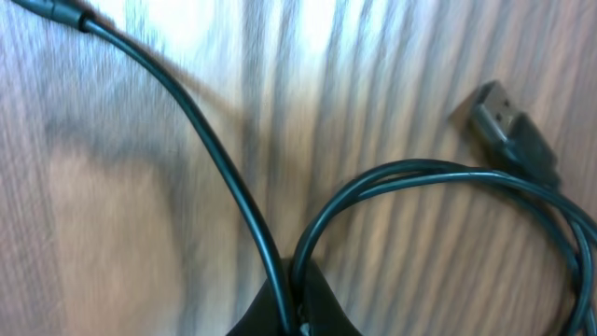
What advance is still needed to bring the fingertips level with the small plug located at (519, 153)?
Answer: 1.3 centimetres
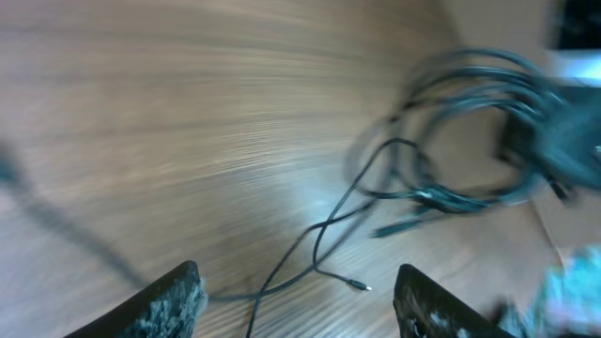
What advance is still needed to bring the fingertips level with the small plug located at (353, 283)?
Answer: 20.2 centimetres
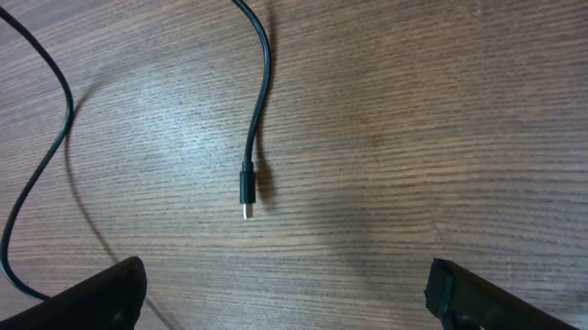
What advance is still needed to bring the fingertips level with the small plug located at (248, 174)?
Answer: 6.1 centimetres
